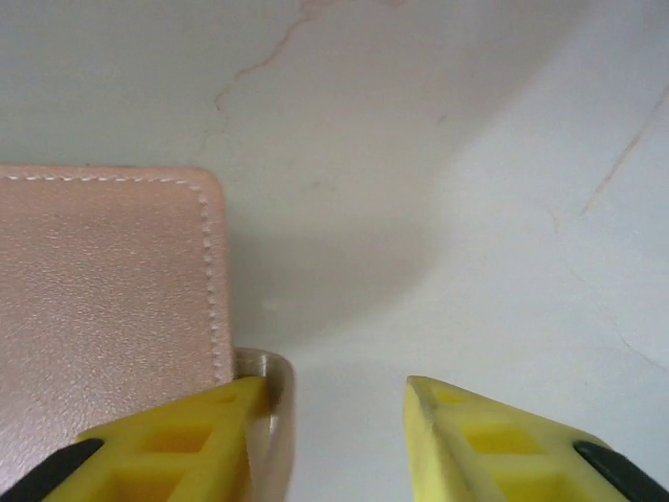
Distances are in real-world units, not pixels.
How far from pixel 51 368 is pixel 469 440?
0.09 metres

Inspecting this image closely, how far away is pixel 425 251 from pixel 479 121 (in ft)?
0.12

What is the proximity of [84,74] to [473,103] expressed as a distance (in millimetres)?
91

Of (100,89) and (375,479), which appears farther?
(375,479)

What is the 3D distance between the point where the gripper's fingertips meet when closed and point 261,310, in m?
0.03

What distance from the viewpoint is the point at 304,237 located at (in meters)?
0.11

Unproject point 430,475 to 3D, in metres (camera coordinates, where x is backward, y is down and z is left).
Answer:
(-0.073, 0.040, -0.018)

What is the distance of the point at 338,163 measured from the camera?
0.10m

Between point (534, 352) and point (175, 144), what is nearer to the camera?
point (175, 144)

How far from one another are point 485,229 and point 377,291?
37 millimetres

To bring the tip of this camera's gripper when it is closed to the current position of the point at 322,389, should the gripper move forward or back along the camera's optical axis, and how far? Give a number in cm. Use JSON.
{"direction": "forward", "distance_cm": 3.2}

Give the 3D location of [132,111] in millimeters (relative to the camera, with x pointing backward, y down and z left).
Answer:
(-87, -30, 43)

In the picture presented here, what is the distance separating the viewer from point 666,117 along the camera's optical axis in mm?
126

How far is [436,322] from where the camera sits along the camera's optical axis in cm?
12.9

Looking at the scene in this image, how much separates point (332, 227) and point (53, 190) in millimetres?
64

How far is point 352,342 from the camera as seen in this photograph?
0.404 feet

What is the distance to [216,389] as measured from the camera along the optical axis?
3.26 inches

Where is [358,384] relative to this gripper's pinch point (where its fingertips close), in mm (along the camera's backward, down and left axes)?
(-36, 8, -7)

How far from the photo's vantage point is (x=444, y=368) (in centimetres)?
13.7

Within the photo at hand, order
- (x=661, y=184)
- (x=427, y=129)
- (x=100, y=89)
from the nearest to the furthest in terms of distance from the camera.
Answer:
(x=100, y=89), (x=427, y=129), (x=661, y=184)

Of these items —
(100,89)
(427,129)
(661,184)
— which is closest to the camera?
(100,89)

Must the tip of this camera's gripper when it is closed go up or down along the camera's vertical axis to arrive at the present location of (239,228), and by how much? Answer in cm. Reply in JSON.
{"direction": "up", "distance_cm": 3.9}

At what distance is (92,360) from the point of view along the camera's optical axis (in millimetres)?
96

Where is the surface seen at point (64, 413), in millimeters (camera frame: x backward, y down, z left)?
(-97, 39, 64)

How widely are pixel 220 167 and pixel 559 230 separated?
10.5 cm

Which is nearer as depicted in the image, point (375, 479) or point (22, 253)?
point (22, 253)

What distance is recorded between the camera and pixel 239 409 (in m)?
0.07
